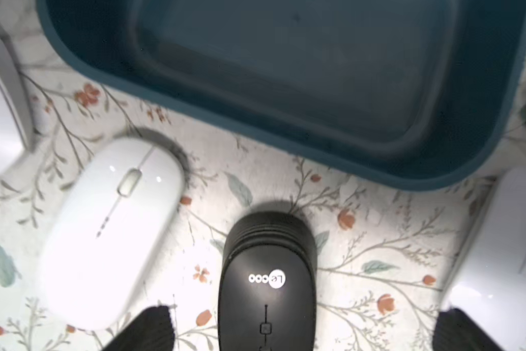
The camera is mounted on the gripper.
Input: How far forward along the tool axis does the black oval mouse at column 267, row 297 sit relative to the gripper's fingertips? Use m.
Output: The black oval mouse at column 267, row 297: 0.064 m.
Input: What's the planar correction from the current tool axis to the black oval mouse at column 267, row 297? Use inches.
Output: It's 0.9 in left and 2.7 in down in the gripper's frame.
